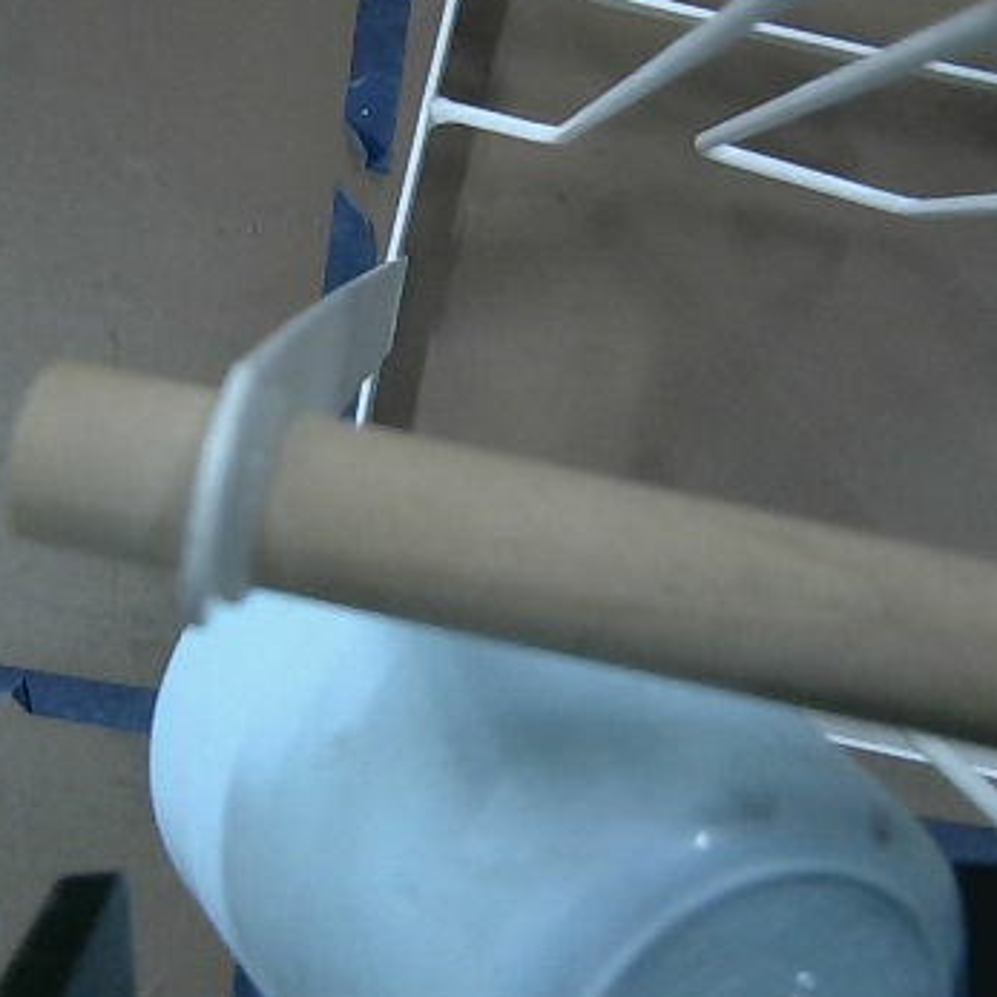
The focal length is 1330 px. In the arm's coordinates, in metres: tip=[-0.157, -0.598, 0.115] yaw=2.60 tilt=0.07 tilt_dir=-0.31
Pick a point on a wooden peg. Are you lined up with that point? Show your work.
Wooden peg: pixel (800, 590)
Where the gripper would land: (529, 640)
Offset right in the picture ≈ 0.018 m
Offset up in the picture ≈ 0.054 m
Picture right, in the arm's axes = (cos(yaw), sin(yaw)) = (cos(2.60), sin(2.60)) = (-0.857, 0.516)
Picture up, in the arm's axes = (-sin(yaw), cos(yaw)) = (-0.516, -0.857)
Move = offset right · picture right + offset up · picture up = 0.018 · (-0.857, 0.516) + 0.054 · (-0.516, -0.857) = (-0.043, -0.037) m
Target = tip + move = (-0.157, -0.598) + (-0.043, -0.037) = (-0.200, -0.635) m
Length of the move = √((-0.043)² + (-0.037)²) = 0.057 m
Lined up (within 0.02 m)? 0.057 ≥ 0.02, so no
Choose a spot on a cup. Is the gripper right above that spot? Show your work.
Cup: pixel (512, 877)
Where the gripper would land: (529, 640)
Offset right in the picture ≈ -0.002 m
Offset up in the picture ≈ 0.020 m (measured in the arm's xy plane; from this camera angle, the point appears below the landing spot)
Picture right, in the arm's axes = (cos(yaw), sin(yaw)) = (cos(2.60), sin(2.60)) = (-0.857, 0.516)
Picture up, in the arm's axes = (-sin(yaw), cos(yaw)) = (-0.516, -0.857)
Move = offset right · picture right + offset up · picture up = -0.002 · (-0.857, 0.516) + 0.020 · (-0.516, -0.857) = (-0.009, -0.018) m
Target = tip + move = (-0.157, -0.598) + (-0.009, -0.018) = (-0.166, -0.616) m
Length of the move = √((-0.009)² + (-0.018)²) = 0.02012 m
Lined up (within 0.02 m)? 0.02012 ≥ 0.02, so no
